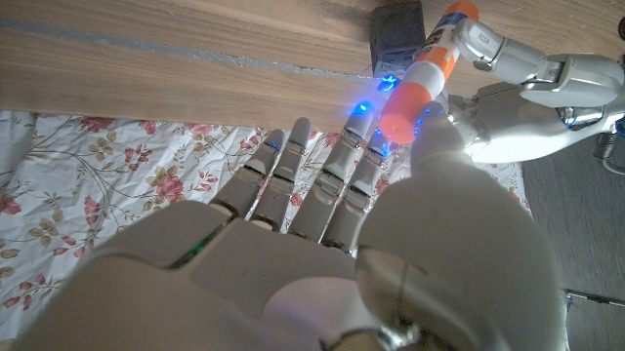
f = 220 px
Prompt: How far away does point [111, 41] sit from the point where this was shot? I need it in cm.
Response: 28.5

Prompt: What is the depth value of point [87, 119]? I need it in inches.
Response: 18.9

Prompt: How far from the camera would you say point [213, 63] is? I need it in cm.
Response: 34.0

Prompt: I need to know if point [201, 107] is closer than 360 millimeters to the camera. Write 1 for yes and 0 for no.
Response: 0

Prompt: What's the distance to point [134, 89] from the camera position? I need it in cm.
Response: 38.5

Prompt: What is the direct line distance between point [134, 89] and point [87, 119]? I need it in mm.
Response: 207

